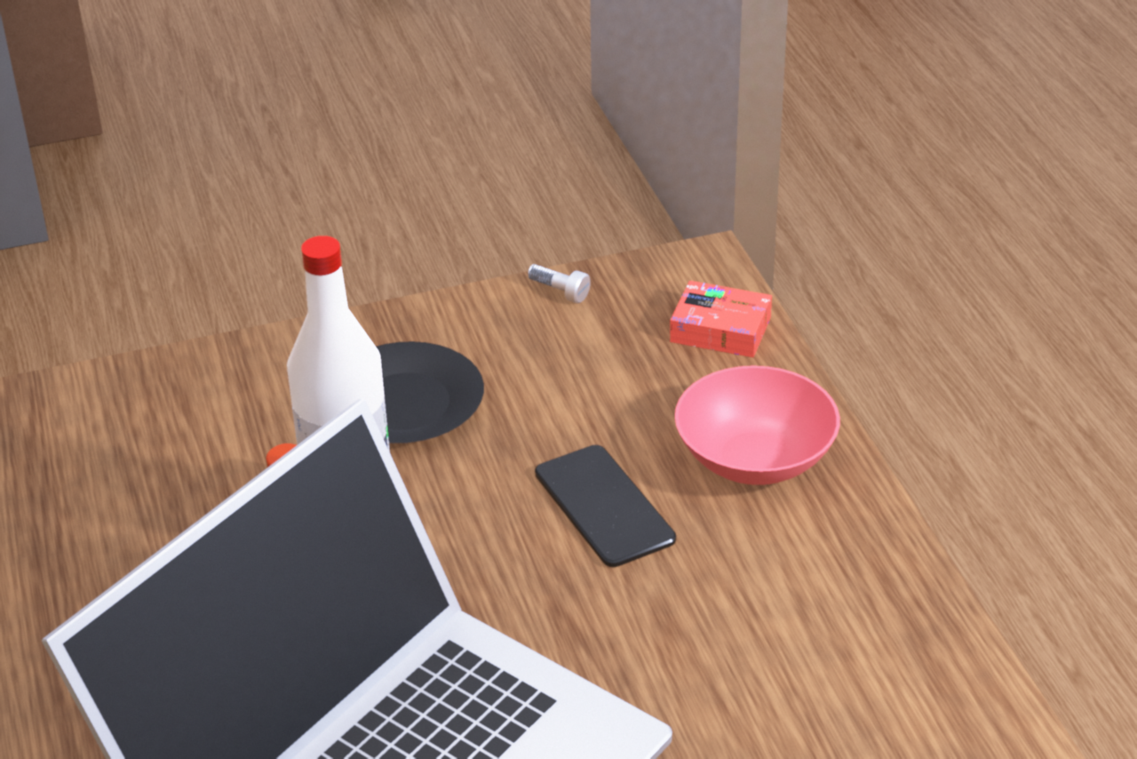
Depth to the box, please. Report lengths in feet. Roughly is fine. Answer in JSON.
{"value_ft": 7}

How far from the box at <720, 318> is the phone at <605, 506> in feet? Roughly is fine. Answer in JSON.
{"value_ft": 1}

